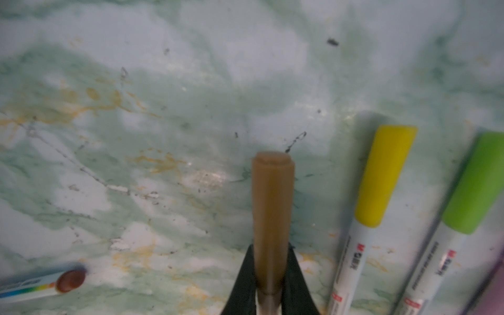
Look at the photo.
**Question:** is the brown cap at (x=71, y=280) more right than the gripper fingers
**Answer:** no

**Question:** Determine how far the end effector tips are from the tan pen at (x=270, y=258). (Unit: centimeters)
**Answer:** 3.4

